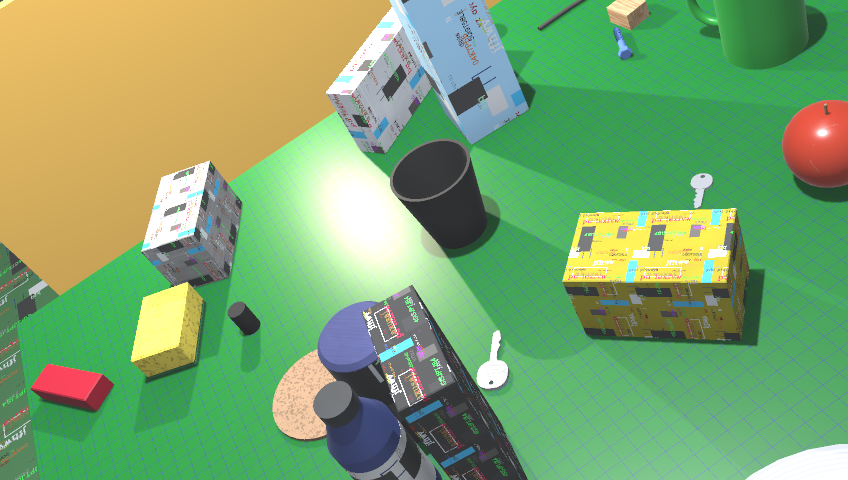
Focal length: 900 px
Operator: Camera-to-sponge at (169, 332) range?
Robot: About 35.7 inches.
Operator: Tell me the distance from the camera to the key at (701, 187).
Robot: About 31.7 inches.
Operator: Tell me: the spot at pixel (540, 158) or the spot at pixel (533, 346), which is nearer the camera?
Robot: The spot at pixel (533, 346).
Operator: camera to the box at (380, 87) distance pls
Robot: About 39.3 inches.
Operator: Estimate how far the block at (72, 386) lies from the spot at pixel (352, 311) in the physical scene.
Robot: About 15.7 inches.
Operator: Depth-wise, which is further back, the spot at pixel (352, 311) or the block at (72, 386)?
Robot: The block at (72, 386).
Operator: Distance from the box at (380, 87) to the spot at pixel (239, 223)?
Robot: About 9.0 inches.
